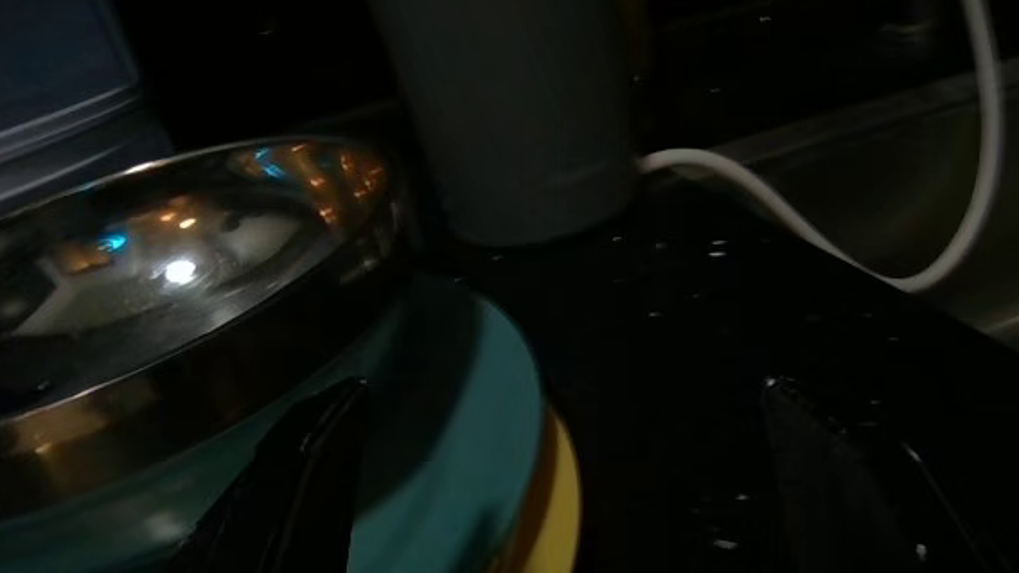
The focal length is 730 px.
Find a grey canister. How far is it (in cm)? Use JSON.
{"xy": [489, 2], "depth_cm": 31.6}
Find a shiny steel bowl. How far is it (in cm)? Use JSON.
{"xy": [123, 322], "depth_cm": 23.5}
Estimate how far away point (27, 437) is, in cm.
13.8
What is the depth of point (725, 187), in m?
0.43
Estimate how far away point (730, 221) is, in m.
0.35
